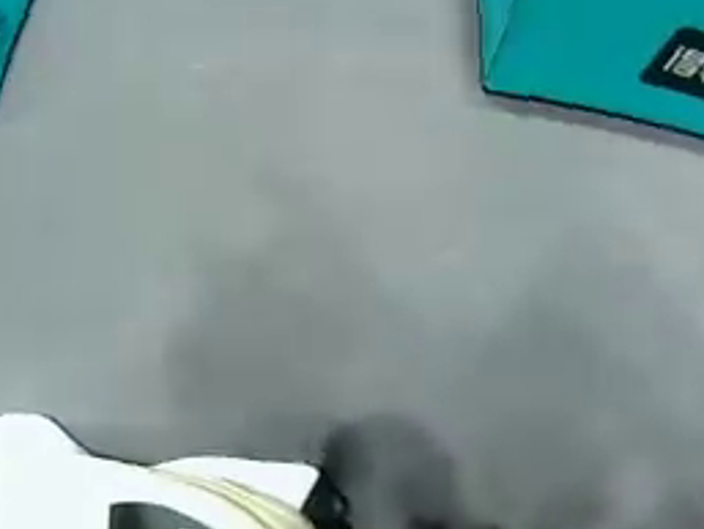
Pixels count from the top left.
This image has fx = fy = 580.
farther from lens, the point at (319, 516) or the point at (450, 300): the point at (450, 300)
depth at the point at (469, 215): 308 mm
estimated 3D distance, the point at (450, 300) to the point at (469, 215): 48 mm
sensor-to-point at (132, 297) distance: 299 mm
